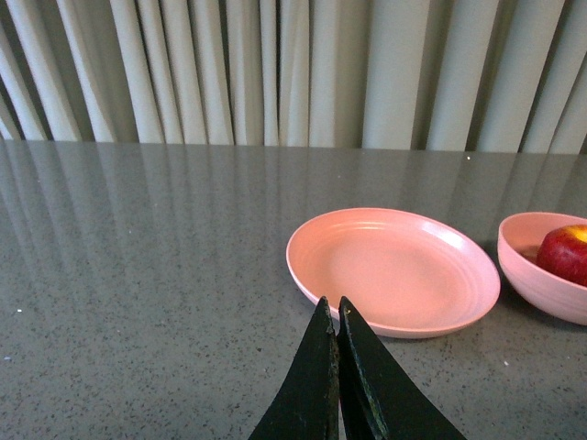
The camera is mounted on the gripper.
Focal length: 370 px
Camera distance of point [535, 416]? 23.6 cm
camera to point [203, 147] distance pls 72.3 cm
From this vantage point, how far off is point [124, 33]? 62.3 cm
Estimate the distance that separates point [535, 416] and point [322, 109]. 57.4 cm
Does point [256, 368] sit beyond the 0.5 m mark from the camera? no
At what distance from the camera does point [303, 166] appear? 63.7 cm
